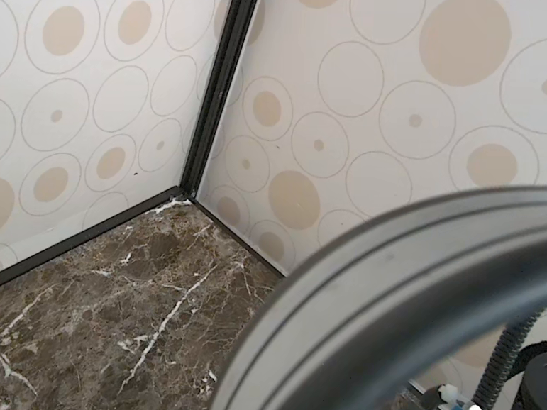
From the lens, point x=103, y=55 is about 609 millimeters away.
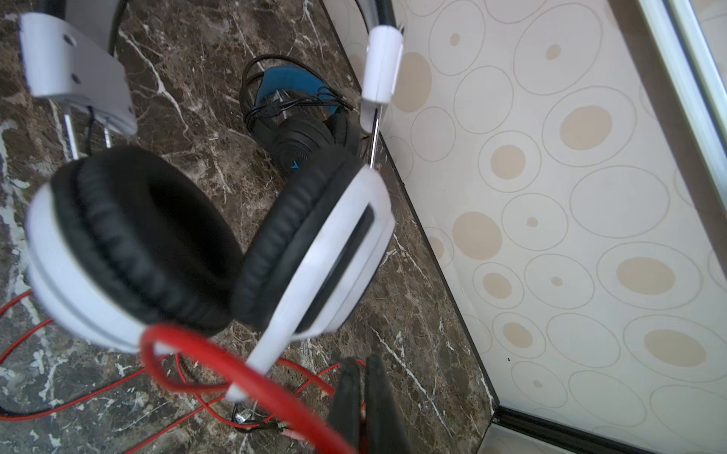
From the lens, point x=387, y=319 is about 477 millimeters away.
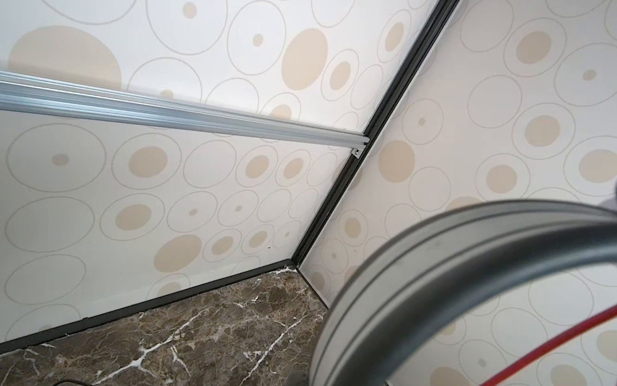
From the lens, point x=331, y=105 is about 706 millimeters away.
